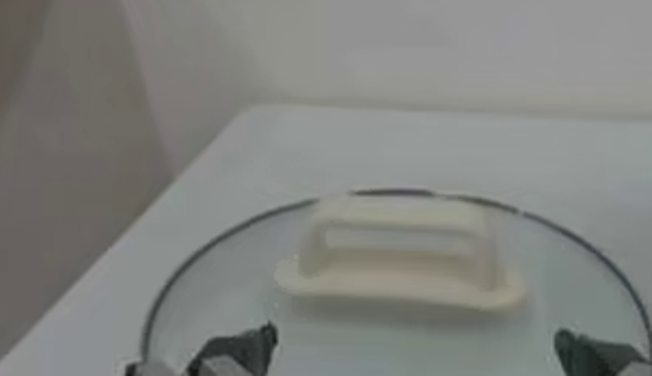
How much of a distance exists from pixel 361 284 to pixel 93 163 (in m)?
0.539

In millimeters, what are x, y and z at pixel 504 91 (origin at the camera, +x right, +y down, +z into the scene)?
(172, -92, 669)

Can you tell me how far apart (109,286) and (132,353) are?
7.2cm

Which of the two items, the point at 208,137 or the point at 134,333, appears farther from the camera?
the point at 208,137

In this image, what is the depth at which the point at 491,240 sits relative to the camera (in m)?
0.377

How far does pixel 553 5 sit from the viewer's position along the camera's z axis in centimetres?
62.3

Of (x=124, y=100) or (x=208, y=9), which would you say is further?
(x=124, y=100)

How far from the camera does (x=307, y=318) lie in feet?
1.374

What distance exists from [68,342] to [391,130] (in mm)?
336

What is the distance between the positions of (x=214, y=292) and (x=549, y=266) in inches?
8.30

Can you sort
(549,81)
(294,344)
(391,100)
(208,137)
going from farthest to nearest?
(208,137)
(391,100)
(549,81)
(294,344)

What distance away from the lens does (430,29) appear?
663 mm

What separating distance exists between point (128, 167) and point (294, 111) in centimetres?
23.2

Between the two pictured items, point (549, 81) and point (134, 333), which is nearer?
point (134, 333)

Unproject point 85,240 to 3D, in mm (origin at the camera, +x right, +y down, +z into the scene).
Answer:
(-289, 63, 893)

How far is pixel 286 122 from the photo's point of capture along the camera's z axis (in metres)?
0.685

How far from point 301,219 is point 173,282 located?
10.1cm

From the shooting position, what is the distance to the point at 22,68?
2.635 ft

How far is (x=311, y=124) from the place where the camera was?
0.675m

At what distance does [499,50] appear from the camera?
2.146 ft

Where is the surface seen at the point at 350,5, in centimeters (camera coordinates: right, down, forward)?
(2.5, -17.4, 67.5)

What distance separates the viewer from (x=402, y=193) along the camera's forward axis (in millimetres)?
541

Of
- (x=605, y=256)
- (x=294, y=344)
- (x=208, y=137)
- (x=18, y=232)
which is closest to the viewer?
(x=294, y=344)
